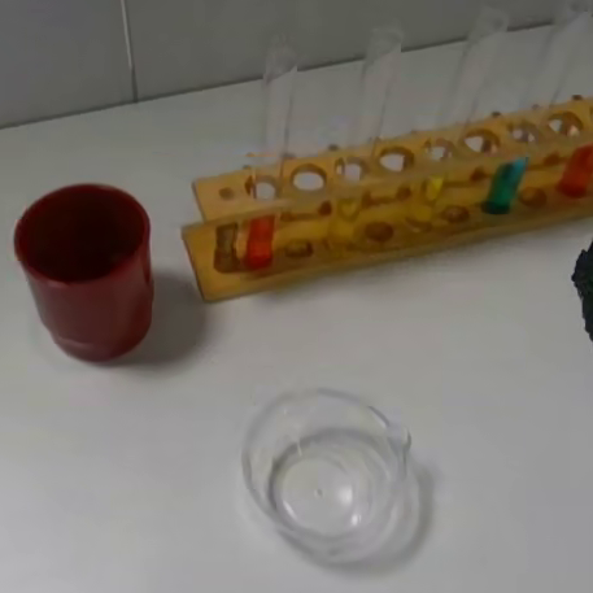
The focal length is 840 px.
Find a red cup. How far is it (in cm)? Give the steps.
Location: (81, 231)
Endpoints: (78, 184), (89, 359)
Size in pixels = √((89 - 78)² + (359 - 184)²) = 175 px
Actual size ≈ 11.1 cm
Depth = focal length × actual size / size in pixels = 840 × 11.1 / 175 = 53.3 cm
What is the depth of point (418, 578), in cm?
45.0
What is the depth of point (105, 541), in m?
0.473
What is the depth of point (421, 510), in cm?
47.3
